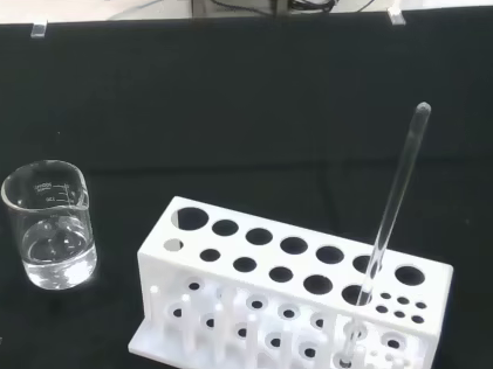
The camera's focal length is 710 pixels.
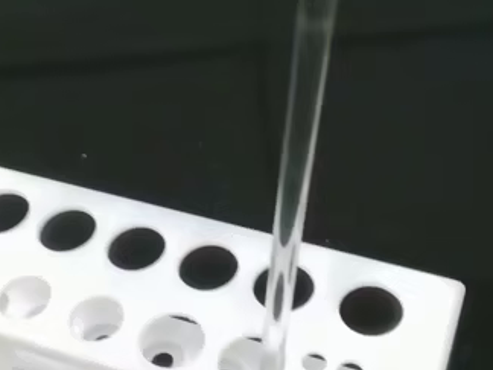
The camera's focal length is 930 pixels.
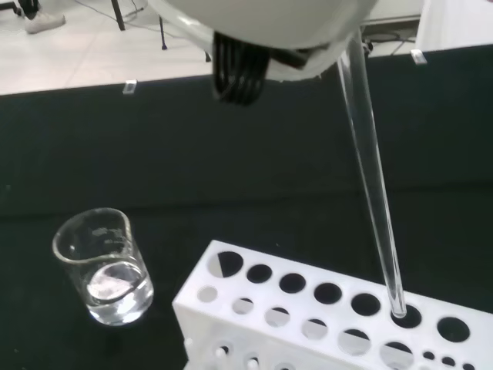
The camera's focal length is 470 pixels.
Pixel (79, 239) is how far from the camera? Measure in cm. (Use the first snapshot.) 61 cm.
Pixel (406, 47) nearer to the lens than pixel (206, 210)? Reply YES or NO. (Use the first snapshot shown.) NO.
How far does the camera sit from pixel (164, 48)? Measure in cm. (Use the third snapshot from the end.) 95 cm.
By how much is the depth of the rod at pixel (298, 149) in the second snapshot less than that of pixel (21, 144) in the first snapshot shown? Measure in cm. 56 cm.
